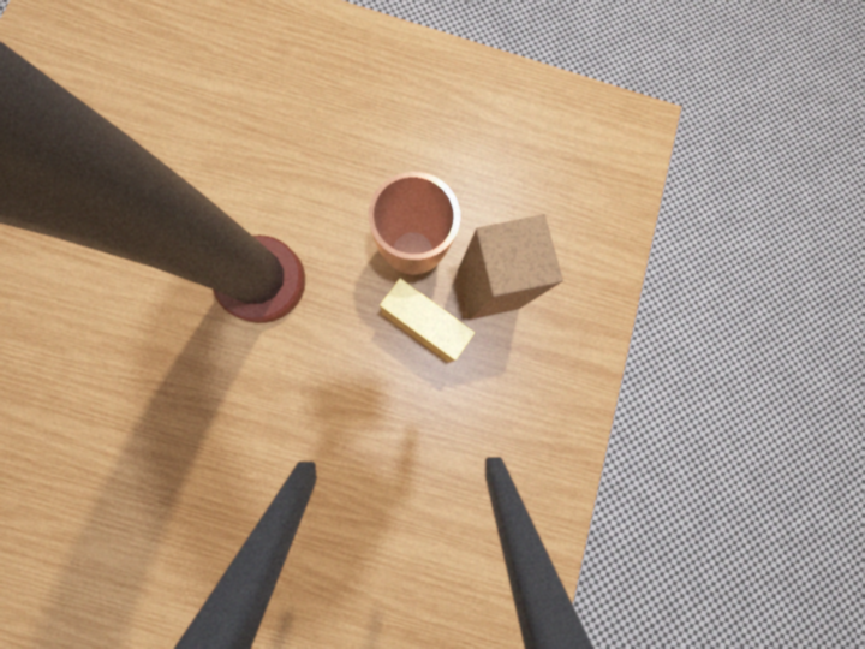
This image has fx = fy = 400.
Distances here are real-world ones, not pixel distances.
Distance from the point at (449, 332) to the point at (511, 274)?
Approx. 9.1 centimetres.

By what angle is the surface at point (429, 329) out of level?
Approx. 1°.

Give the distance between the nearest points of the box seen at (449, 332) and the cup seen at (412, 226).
Approx. 0.8 centimetres.

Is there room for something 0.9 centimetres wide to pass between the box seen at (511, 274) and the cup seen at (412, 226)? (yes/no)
Yes.

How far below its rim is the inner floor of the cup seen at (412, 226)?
Approx. 9.8 centimetres.

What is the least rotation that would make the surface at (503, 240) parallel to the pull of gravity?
Approx. 90°.

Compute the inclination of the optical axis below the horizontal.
Approx. 82°.

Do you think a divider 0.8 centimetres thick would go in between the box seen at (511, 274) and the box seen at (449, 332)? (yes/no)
Yes.

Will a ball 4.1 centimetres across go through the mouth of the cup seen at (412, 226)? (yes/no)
Yes.

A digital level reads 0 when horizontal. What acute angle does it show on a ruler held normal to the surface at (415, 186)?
Approx. 1°.

